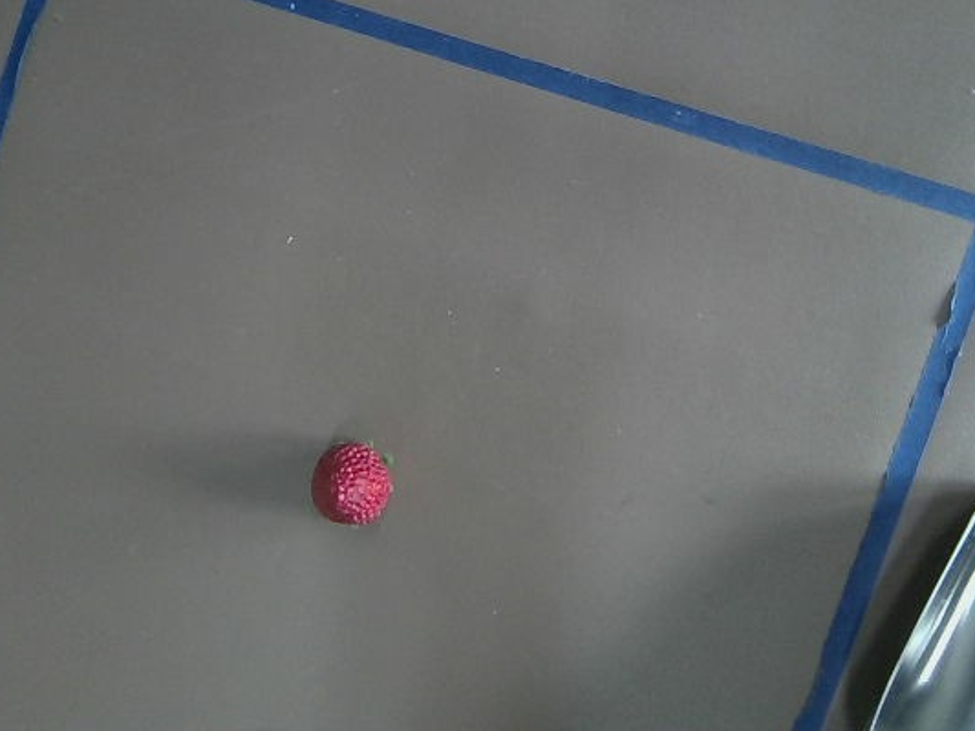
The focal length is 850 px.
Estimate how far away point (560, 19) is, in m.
0.34
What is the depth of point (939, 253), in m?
0.32
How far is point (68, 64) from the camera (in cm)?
36.4
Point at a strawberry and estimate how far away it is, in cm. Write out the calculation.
Position in the image: (352, 476)
Edges: (352, 443), (352, 523)
Span in the image = 523 - 443 = 80 px
Physical span: about 3.0 cm
Distance from the camera = focal length * physical span / span in the image = 850 * 3.0 / 80 = 31.9 cm
